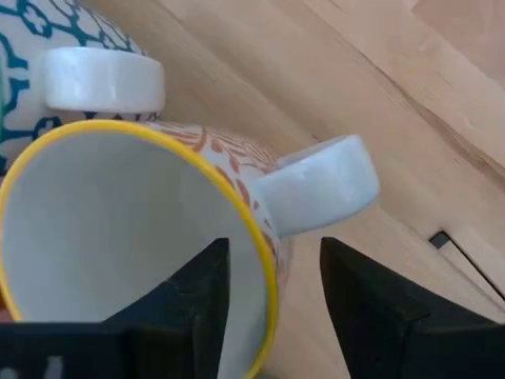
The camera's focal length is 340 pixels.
Q1. If only the left half of the picture were blacked out, would the handle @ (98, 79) be mostly blacked out too? Return JSON.
A1. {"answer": "yes"}

Q2. Facing the lens head-on, would the handle be off to your left or right? Return JSON.
A2. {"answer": "right"}

